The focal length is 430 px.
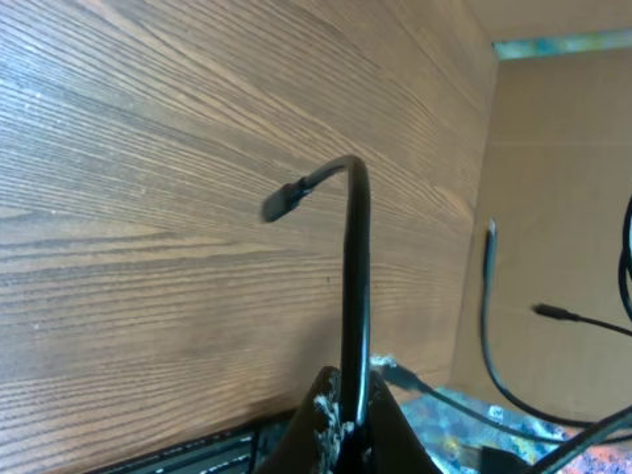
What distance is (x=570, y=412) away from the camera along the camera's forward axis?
83.7 centimetres

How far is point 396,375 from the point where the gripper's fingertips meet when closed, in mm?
742

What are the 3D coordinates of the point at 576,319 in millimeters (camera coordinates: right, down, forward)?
(546, 173, 848)

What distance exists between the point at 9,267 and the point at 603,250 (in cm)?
95.6

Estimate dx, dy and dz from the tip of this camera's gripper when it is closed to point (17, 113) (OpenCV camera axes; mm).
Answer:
(-206, -116, 208)

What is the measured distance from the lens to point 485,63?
3.098 ft

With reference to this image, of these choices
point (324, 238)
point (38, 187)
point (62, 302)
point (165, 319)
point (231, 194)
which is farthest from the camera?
point (324, 238)

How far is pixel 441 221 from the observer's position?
85.8 cm

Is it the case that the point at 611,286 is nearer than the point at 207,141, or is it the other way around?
the point at 207,141

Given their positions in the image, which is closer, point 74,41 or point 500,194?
point 74,41

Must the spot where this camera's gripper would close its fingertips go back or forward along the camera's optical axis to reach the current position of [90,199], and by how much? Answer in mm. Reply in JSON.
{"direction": "forward", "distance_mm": 250}

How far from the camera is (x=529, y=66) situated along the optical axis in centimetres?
97.4

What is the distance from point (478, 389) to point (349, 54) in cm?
79.2

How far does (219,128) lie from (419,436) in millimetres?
943

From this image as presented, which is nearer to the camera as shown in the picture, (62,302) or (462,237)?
(62,302)

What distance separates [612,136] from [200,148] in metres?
0.862

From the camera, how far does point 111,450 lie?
1.253 ft

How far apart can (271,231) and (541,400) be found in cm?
74.9

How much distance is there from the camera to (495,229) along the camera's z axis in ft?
3.206

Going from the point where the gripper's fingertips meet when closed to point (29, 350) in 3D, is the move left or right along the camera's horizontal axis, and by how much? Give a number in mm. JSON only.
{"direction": "left", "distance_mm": 213}

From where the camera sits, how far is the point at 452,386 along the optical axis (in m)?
1.003

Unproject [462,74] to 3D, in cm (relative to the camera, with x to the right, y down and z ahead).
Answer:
(30.2, -33.4, 85.3)

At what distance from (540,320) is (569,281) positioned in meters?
0.106

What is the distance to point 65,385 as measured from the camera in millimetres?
347

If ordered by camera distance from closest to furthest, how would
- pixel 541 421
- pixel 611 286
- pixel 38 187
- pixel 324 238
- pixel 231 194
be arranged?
pixel 38 187 → pixel 231 194 → pixel 324 238 → pixel 611 286 → pixel 541 421

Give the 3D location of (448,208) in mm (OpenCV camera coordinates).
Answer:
(277, -59, 875)

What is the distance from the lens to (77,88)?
328 mm
